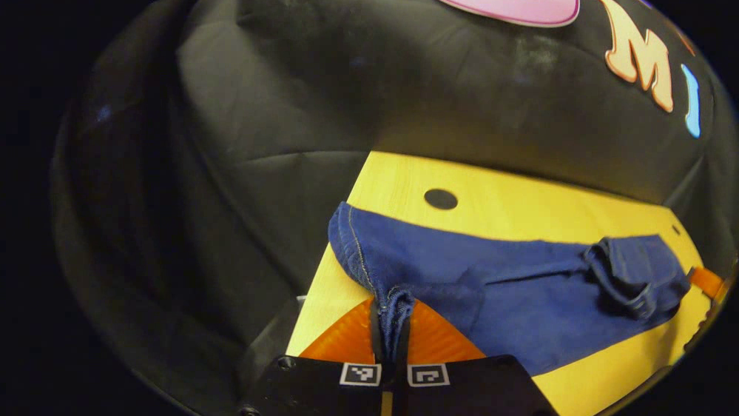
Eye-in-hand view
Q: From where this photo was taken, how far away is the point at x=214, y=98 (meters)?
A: 0.348
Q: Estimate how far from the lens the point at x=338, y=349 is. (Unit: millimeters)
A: 88
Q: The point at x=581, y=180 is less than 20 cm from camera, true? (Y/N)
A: N.
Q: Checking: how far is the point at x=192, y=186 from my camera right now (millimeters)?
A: 416
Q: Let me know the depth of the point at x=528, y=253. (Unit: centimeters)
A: 24.9
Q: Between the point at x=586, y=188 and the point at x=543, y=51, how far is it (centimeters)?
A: 40.1
